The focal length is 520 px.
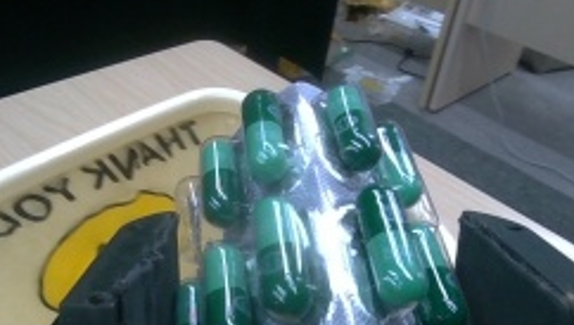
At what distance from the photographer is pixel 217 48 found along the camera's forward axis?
638 millimetres

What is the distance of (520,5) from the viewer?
151.8 cm

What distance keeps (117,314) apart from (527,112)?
199.1 cm

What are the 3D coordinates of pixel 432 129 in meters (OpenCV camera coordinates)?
(0.476, -0.104, 1.719)

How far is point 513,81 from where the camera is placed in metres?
2.021

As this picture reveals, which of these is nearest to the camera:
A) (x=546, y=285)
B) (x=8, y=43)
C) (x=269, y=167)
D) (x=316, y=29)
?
(x=546, y=285)

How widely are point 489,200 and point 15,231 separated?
37.6 centimetres

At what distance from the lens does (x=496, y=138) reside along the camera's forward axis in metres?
1.707

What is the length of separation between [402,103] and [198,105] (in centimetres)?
164.0

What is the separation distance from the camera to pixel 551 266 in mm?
76

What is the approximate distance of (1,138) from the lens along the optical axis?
0.464m

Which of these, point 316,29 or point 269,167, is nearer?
point 269,167

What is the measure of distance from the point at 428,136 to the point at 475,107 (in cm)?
28.6

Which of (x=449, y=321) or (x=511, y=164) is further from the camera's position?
(x=511, y=164)

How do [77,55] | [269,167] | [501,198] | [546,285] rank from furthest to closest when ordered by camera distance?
1. [501,198]
2. [77,55]
3. [269,167]
4. [546,285]

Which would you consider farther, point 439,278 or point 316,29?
point 316,29

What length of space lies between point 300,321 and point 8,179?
168 mm

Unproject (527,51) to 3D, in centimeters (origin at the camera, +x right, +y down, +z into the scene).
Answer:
(95.6, -43.8, 212.5)

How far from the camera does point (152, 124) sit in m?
0.246

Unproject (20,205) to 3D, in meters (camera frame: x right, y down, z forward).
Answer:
(-0.113, 0.018, 0.213)

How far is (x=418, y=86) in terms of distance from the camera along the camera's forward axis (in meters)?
1.935

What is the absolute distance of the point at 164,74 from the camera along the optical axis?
577 millimetres

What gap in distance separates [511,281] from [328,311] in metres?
0.029
